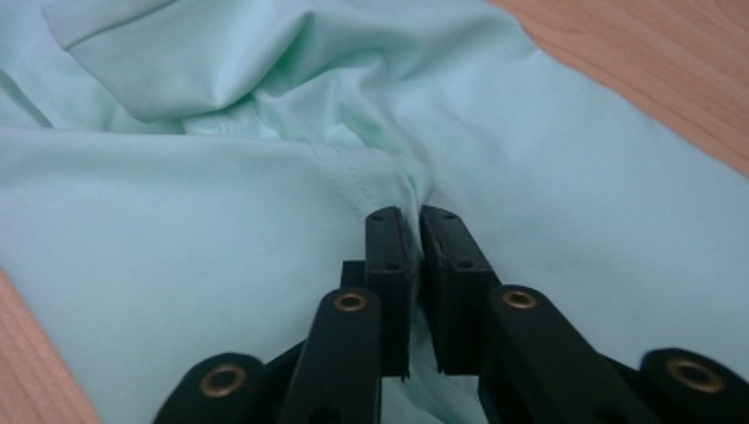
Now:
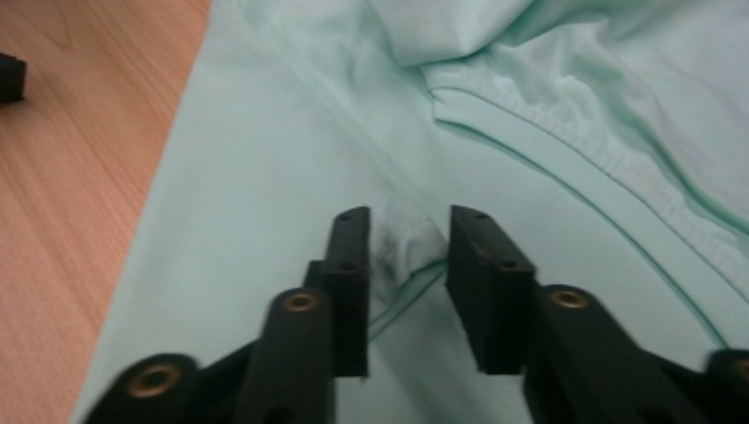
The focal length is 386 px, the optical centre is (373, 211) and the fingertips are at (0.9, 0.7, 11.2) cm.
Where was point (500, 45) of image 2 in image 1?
[263, 94]
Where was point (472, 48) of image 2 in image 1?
[226, 101]
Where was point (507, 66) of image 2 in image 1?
[272, 117]
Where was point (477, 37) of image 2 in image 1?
[231, 89]
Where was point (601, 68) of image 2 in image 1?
[364, 118]
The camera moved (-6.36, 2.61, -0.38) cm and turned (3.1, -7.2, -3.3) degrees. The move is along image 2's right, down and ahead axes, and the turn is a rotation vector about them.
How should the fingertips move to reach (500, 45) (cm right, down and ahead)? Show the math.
In image 1: (263, 94)
Lens distortion: small
Without the rotation = (263, 94) rotated by (-3.1, 7.2, 3.3) degrees = (321, 115)
Disparity in x = 321 - 500 = -179 px
Pixels from centre = 321 - 373 = -52 px
Depth = (focal length · move right - pixels from centre · move ahead) / disparity = (386 · (-6.36) - (-52) · (-0.38)) / (-179) = (-2454.96 - 19.76) / (-179) = -2474.72 / (-179) = 13.8 cm
Right of the camera = (x - centre x) · depth / focal length = (500 - 373) · 13.8 / 386 = 4.5 cm
Down from the camera = (y - centre y) · depth / focal length = (45 - 211) · 13.8 / 386 = -5.9 cm
From the fingertips = (right, down, depth) - fingertips = (4.5, -5.9, 13.8) - (0.9, 0.7, 11.2) = (3.6, -6.6, 2.6) cm
Is that point where the fingertips would close? no
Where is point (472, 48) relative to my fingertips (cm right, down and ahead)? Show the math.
In image 1: (226, 101)
Lens distortion: small
Without the rotation = (226, 101) rotated by (-3.1, 7.2, 3.3) degrees = (286, 120)
Disparity in x = 286 - 472 = -186 px
Pixels from centre = 286 - 373 = -87 px
Depth = (focal length · move right - pixels from centre · move ahead) / disparity = (386 · (-6.36) - (-87) · (-0.38)) / (-186) = (-2454.96 - 33.06) / (-186) = -2488.02 / (-186) = 13.4 cm
Right of the camera = (x - centre x) · depth / focal length = (472 - 373) · 13.4 / 386 = 3.4 cm
Down from the camera = (y - centre y) · depth / focal length = (48 - 211) · 13.4 / 386 = -5.7 cm
From the fingertips = (right, down, depth) - fingertips = (3.4, -5.7, 13.4) - (0.9, 0.7, 11.2) = (2.5, -6.4, 2.2) cm
Is that point where the fingertips would close? no
